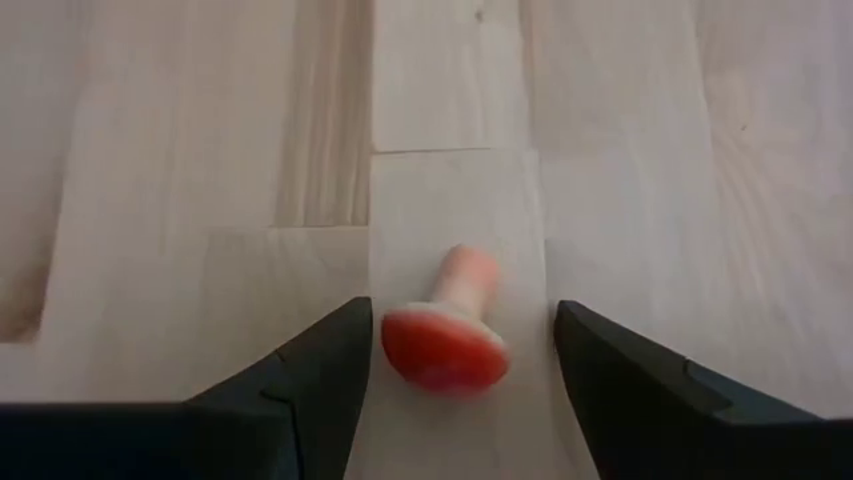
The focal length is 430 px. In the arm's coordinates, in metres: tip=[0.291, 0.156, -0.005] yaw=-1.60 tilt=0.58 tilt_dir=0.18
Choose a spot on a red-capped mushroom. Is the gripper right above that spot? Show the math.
Red-capped mushroom: pixel (445, 351)
Where the gripper would land: (469, 316)
Gap right in the picture ≈ -0.004 m
Gap up in the picture ≈ -0.007 m
Picture right, in the arm's axes = (cos(yaw), sin(yaw)) = (cos(-1.60), sin(-1.60)) = (-0.029, -1.000)
Picture up, in the arm's axes = (-sin(yaw), cos(yaw)) = (1.000, -0.029)
Move = gap right × picture right + gap up × picture up = -0.004 × (-0.029, -1.000) + (-0.007) × (1.000, -0.029) = (-0.007, 0.004) m
Target = tip + move = (0.291, 0.156) + (-0.007, 0.004) = (0.284, 0.160) m
Length of the move = √((-0.007)² + 0.004²) = 0.008 m
Lined up (within 0.02 m)? 0.008 < 0.02, so yes
